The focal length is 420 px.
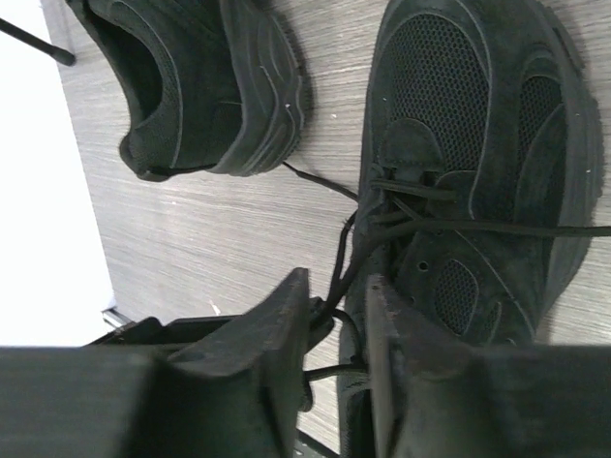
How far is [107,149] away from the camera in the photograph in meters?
0.572

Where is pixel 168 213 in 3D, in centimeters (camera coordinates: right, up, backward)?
(-15.5, 1.8, -49.7)

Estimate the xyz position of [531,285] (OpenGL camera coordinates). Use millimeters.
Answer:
(94, -23, -166)

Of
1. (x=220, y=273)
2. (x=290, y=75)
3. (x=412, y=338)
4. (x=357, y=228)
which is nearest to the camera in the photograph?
(x=412, y=338)

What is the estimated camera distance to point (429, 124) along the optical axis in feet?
0.524

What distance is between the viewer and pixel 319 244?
1.073ft

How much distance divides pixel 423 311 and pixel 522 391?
0.447 ft

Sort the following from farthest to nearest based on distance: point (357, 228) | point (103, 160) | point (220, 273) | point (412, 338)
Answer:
point (103, 160) → point (220, 273) → point (357, 228) → point (412, 338)

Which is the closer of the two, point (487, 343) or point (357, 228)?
point (487, 343)

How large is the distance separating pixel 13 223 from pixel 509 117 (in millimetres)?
729

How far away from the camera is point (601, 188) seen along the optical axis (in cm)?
17.7

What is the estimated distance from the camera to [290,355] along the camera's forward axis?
0.100 metres

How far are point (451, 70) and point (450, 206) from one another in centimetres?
5.2

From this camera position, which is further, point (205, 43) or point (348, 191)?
point (348, 191)

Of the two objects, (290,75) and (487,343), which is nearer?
(487,343)

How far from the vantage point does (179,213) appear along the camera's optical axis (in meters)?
0.479

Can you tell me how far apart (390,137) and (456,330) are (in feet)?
0.277

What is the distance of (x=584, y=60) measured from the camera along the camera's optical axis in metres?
0.171

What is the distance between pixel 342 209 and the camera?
0.980ft

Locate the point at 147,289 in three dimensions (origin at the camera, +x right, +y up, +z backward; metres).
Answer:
(-0.220, -0.085, -0.610)

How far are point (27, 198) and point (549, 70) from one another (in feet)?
2.397

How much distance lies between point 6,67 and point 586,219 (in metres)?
0.748

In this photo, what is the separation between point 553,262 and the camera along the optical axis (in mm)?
169
